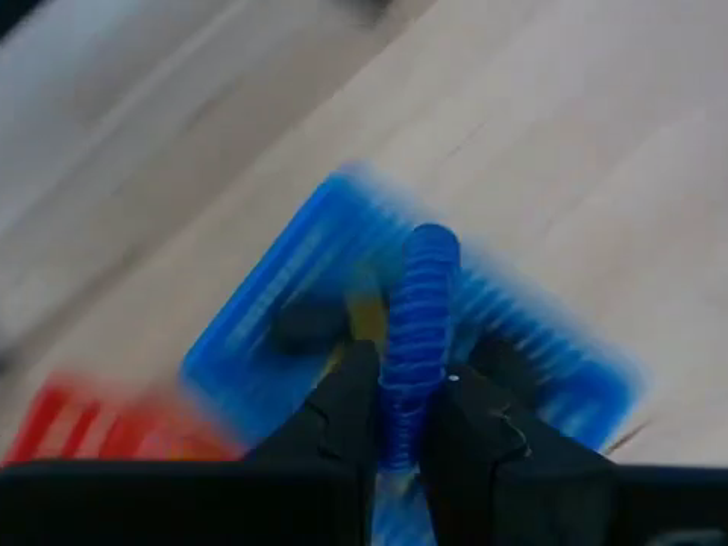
**Would you say the surface at [241, 419] is behind the surface at [434, 175], depth-wise, from the camera's view?**
No.

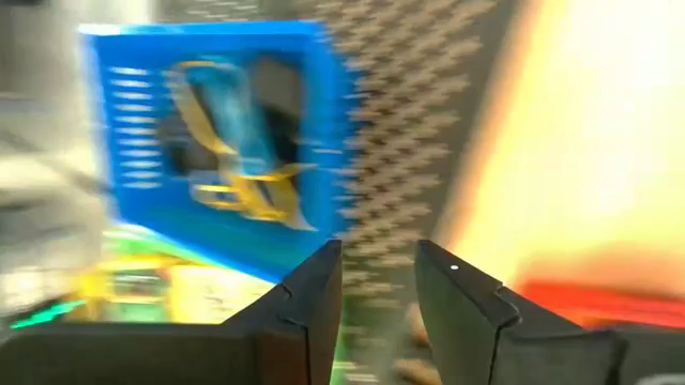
**Would you say the surface at [592, 87] is behind the surface at [411, 318], depth-wise, from the camera's view?**
No.

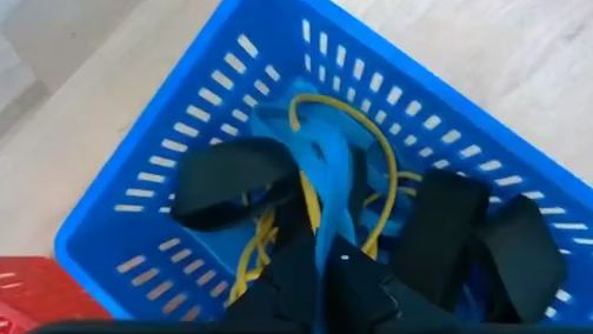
**Would you say the surface at [184, 240] is behind the surface at [418, 275], depth-wise, from the camera's view?**
Yes.

